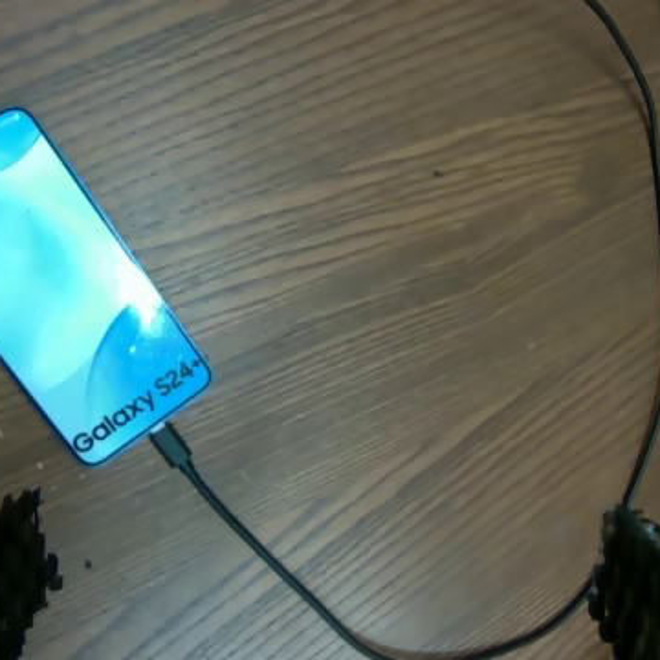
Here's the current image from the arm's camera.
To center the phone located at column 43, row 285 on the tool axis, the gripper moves 13.0cm to the left and 2.9cm down.
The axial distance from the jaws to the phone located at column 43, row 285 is 18.3cm.
